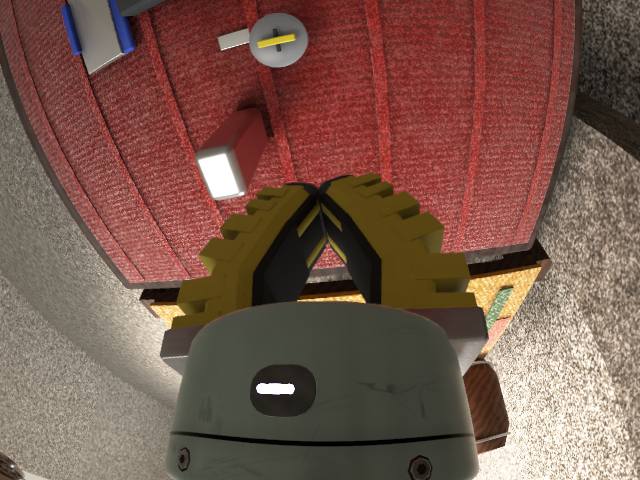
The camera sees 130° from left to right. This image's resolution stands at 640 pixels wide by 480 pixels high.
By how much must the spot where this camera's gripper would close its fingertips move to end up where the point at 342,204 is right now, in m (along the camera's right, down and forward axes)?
(0.006, -0.005, -0.019)

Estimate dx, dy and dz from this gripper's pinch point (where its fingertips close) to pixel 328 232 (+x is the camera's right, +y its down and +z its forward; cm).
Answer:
(0.2, 0.4, 0.1)

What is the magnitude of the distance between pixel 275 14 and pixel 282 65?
7.5 cm

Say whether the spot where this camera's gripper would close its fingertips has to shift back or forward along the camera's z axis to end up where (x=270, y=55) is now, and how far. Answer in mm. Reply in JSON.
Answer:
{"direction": "forward", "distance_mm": 204}

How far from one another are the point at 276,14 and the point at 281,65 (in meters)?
0.075

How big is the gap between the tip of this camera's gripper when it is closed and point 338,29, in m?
0.389

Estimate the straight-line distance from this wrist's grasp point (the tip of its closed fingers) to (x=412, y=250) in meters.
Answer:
0.050

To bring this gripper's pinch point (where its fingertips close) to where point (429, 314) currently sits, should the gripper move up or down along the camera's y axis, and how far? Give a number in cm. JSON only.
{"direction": "down", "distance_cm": 2.4}

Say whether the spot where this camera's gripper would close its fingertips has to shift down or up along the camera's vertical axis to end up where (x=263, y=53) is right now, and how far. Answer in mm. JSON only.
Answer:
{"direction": "up", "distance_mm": 245}

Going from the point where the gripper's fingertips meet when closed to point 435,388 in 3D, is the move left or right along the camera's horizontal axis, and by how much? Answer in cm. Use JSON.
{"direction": "right", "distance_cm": 1.7}

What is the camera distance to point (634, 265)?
0.297 metres

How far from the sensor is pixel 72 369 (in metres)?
3.240

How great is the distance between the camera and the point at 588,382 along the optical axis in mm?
748

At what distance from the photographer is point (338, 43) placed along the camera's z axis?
1.192 ft

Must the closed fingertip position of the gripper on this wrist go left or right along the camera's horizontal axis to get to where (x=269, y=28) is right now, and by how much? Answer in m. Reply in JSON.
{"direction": "left", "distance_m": 0.068}

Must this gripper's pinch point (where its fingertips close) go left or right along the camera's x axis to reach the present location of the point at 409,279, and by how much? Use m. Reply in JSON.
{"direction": "right", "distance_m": 0.021}

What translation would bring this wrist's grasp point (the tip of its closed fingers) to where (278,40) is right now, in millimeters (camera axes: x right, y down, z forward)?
(-55, -249, 180)

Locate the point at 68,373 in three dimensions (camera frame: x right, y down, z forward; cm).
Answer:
(-436.2, 231.5, 312.3)

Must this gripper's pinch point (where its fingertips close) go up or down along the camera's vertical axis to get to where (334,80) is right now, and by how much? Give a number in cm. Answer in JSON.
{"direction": "up", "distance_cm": 24.9}

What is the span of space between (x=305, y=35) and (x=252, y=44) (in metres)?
0.072
